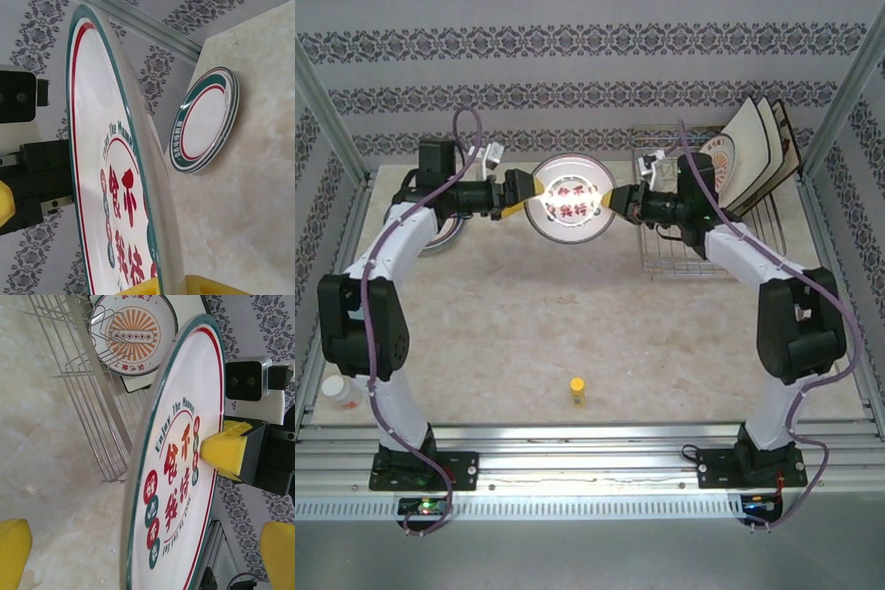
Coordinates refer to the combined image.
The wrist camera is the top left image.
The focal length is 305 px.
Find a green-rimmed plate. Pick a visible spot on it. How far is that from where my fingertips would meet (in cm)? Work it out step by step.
Where the fingertips would meet: at (170, 291), depth ~ 9.3 cm
Green-rimmed plate: at (205, 120), depth ~ 55.9 cm
Ahead = object depth - fingertip depth = 55.9 - 9.3 = 46.6 cm
Right of the fingertips ~ 6.8 cm
Down from the fingertips ~ -13.8 cm
Distance = sqrt(ahead**2 + right**2 + down**2) = sqrt(46.6**2 + 6.8**2 + (-13.8)**2) = 49.1 cm
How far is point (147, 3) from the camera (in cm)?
63.2
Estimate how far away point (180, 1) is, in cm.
58.6
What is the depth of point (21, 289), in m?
0.713
